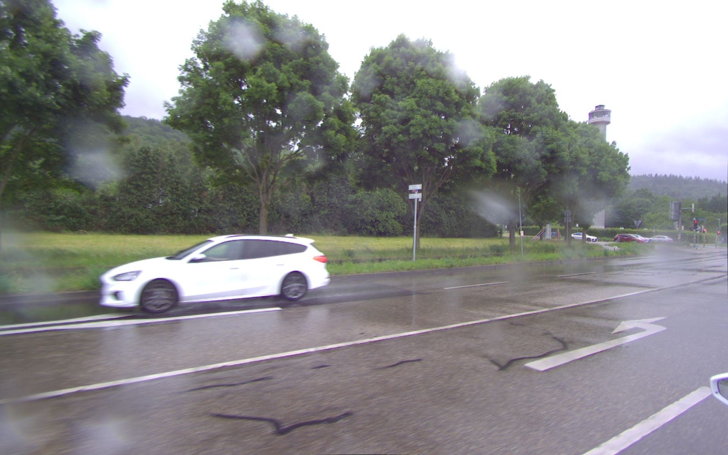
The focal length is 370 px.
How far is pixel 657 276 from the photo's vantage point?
45.4 feet

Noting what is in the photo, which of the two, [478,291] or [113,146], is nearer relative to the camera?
[478,291]

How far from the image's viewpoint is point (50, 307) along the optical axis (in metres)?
8.74

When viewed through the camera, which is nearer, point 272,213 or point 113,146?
point 113,146

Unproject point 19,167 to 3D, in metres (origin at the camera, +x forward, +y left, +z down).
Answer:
(16.26, 15.10, -2.61)

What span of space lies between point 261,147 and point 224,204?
3060 cm

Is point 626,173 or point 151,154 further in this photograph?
point 151,154

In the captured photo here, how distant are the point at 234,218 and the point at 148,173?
33.1 feet

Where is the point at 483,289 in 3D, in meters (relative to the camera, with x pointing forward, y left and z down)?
(9.90, -3.09, 1.50)

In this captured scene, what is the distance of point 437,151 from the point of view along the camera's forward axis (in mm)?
23362

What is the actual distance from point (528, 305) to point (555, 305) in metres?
0.70

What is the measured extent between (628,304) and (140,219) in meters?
43.1

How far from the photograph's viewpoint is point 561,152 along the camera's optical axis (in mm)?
23070

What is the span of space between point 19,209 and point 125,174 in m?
9.05

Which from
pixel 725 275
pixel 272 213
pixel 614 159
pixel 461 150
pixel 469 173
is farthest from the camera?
pixel 272 213

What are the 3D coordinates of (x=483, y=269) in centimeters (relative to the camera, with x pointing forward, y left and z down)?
(1717, -536, 172)

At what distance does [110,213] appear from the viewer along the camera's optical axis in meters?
38.4

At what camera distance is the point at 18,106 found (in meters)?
11.6

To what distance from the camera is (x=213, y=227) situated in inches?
1731

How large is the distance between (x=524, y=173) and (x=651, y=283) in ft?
54.6

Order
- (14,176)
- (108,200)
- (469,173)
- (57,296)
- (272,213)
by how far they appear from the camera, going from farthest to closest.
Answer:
(272,213) → (108,200) → (469,173) → (14,176) → (57,296)

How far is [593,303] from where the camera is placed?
8142 millimetres

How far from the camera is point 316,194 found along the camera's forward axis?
52534mm
